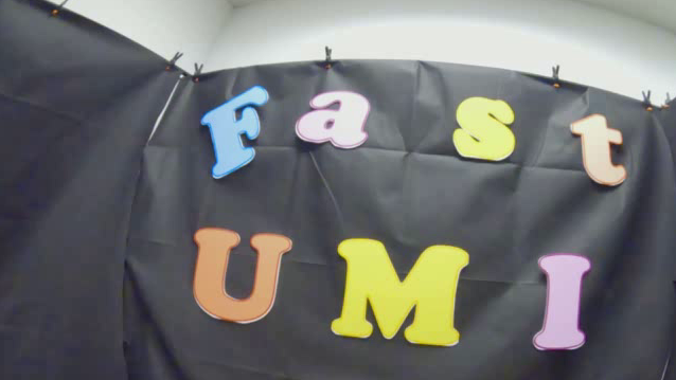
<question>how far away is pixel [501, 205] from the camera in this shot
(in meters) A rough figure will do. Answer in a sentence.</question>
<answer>It's about 0.88 m away.</answer>
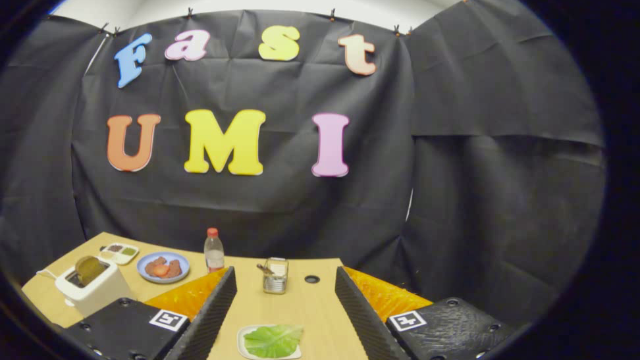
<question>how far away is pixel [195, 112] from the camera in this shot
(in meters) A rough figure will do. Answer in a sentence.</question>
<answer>It's about 0.76 m away.</answer>
